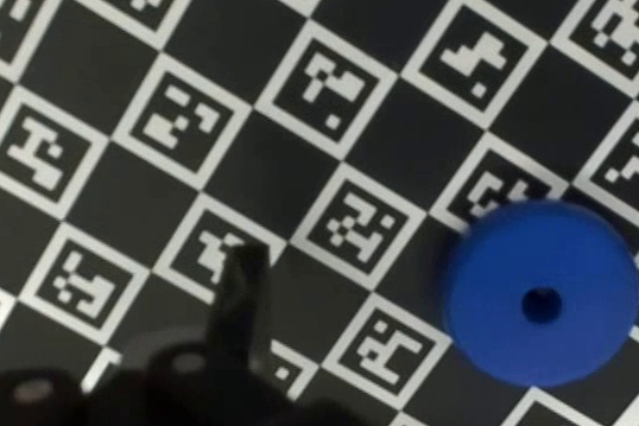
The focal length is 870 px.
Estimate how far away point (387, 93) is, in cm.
16.4
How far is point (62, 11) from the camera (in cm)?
16.0
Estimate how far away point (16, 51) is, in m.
0.163
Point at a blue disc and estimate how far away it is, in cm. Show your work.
Pixel: (542, 277)
Opposite edges: (443, 294), (638, 294)
Size in the image = 638 - 443 = 195 px
Physical size: about 3.7 cm
Depth = focal length * physical size / size in the image = 870 * 3.7 / 195 = 16.5 cm
